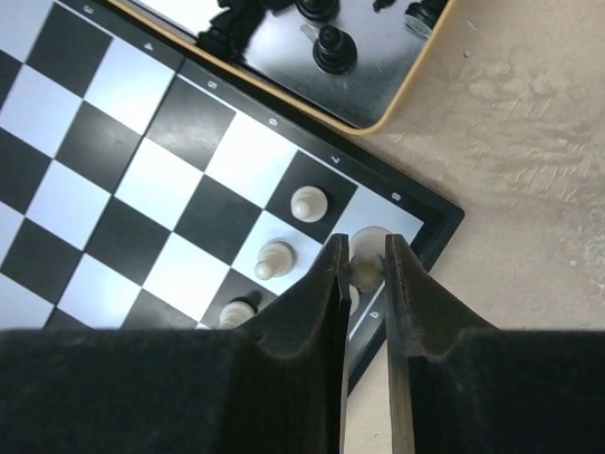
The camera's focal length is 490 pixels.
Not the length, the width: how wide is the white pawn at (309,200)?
about 15 mm
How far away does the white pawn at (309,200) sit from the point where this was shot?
about 209 mm
